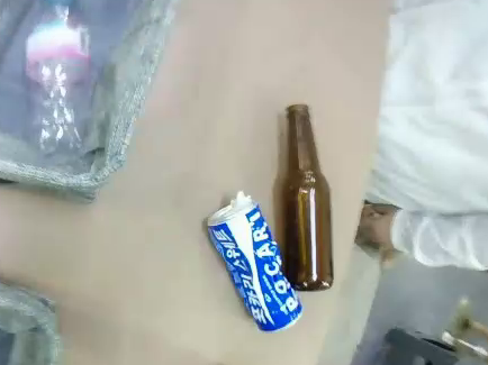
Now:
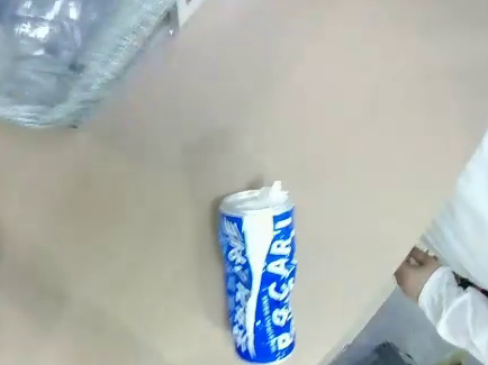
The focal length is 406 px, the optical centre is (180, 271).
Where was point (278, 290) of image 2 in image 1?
[271, 268]
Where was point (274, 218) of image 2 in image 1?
[247, 215]
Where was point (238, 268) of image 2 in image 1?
[237, 262]
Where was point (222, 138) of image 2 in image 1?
[194, 177]
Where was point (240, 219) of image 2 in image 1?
[224, 225]
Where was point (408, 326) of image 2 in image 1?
[406, 306]
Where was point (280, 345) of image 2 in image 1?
[290, 308]
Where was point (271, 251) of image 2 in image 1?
[254, 239]
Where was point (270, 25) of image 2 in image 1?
[198, 88]
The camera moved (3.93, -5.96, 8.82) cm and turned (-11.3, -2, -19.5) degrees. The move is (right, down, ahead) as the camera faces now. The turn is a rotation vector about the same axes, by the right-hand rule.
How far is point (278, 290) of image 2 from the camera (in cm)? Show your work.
In image 1: (271, 268)
Lens distortion: small
Corrected for the turn = (271, 268) rotated by (11.3, 2, 19.5) degrees = (296, 222)
Parallax in y = 222 - 290 = -68 px
Pixels from centre = 222 - 271 = -49 px
Depth = (focal length × move down - pixels from centre × move ahead) / parallax = (406 × (-5.96) - (-49) × 8.82) / (-68) = (-2419.76 - (-432.18)) / (-68) = -1987.58 / (-68) = 29.2 cm
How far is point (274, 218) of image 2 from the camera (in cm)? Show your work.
In image 1: (247, 215)
Lens distortion: small
Corrected for the turn = (247, 215) rotated by (11.3, 2, 19.5) degrees = (294, 161)
Parallax in y = 161 - 218 = -57 px
Pixels from centre = 161 - 271 = -110 px
Depth = (focal length × move down - pixels from centre × move ahead) / parallax = (406 × (-5.96) - (-110) × 8.82) / (-57) = (-2419.76 - (-970.2)) / (-57) = -1449.56 / (-57) = 25.4 cm
